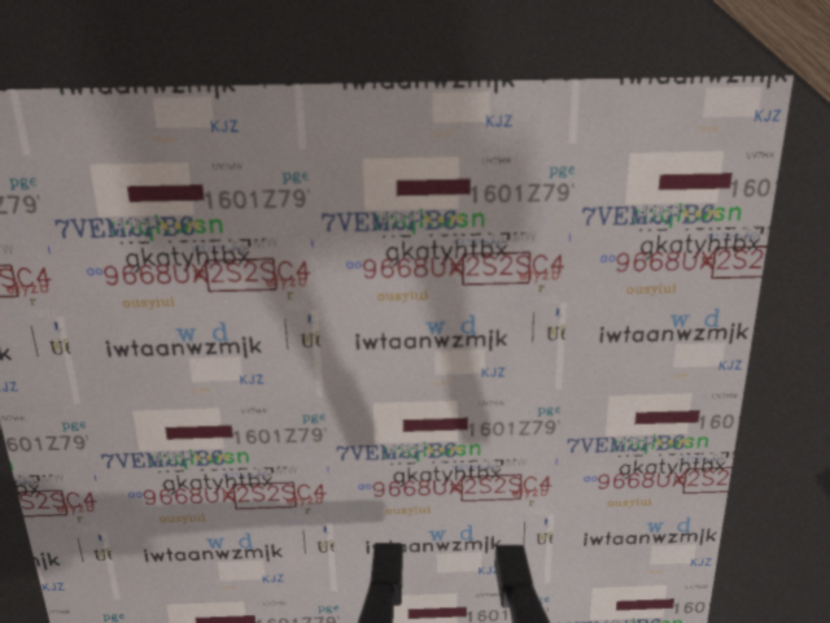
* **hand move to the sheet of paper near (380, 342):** 19 mm left, 53 mm up, 21 mm forward.
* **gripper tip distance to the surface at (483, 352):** 55 mm.
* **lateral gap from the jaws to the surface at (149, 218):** 76 mm left.
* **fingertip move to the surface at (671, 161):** 56 mm right, 101 mm up, 23 mm forward.
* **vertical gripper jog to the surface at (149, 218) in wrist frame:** 87 mm up.
